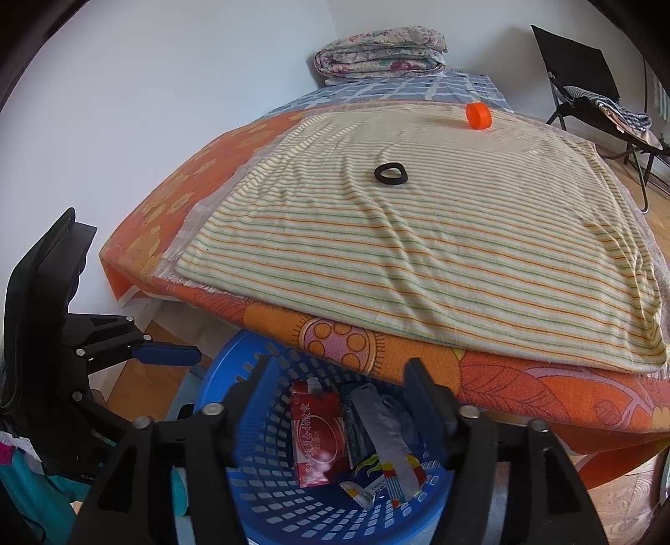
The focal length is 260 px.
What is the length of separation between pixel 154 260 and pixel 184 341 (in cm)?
40.2

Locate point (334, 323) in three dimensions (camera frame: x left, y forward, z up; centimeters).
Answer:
(0.3, 17.3, -2.1)

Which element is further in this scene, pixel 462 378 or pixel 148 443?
pixel 462 378

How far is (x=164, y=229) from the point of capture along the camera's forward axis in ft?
1.195

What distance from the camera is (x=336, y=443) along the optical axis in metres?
0.312

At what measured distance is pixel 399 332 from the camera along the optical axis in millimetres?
154

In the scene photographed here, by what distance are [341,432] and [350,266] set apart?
0.254 meters

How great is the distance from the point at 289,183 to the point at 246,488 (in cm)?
34.2

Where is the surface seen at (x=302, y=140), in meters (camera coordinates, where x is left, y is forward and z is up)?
(0.062, 0.380, 0.257)

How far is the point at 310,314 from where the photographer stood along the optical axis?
0.182 m

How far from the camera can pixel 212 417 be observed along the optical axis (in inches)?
2.73

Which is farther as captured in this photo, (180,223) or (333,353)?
(180,223)

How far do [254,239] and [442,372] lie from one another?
0.205m

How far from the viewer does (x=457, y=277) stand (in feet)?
0.536

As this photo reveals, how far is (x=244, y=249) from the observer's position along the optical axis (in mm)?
238

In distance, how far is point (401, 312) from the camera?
0.527 feet

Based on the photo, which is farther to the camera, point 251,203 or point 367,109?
point 367,109

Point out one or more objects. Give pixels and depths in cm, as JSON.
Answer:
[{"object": "bed", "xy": [292, 319], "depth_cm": 18.0}]
